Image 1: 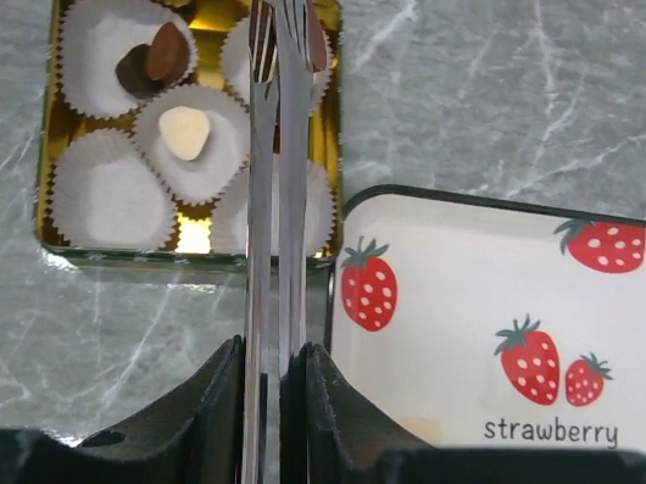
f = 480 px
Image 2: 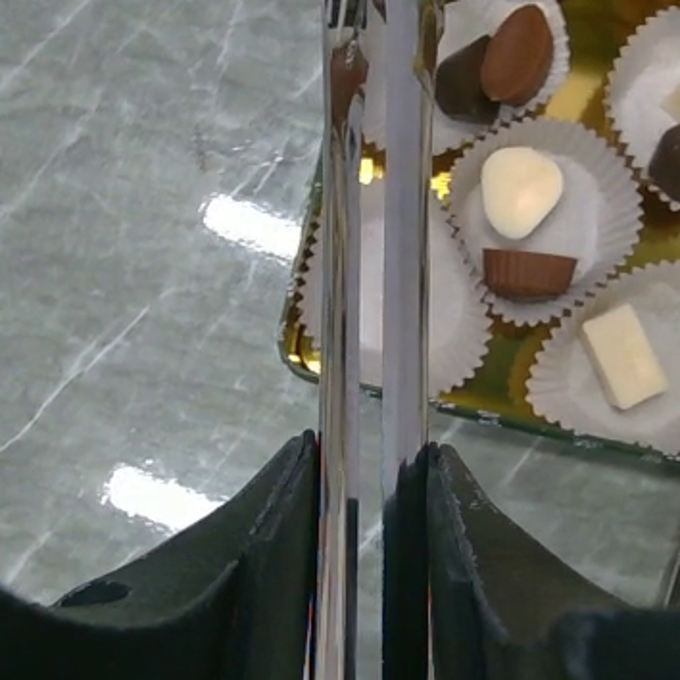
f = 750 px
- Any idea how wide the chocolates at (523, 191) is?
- 30 mm
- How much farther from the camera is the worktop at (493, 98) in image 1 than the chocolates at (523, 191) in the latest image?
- 83 mm
